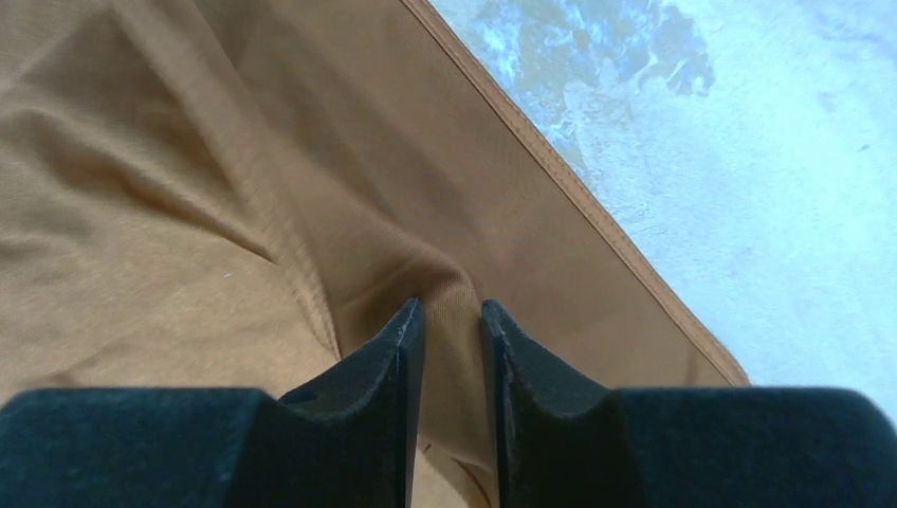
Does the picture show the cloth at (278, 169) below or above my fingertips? Above
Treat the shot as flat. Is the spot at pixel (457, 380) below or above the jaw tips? Below
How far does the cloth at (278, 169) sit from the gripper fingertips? Roughly 8.0 cm
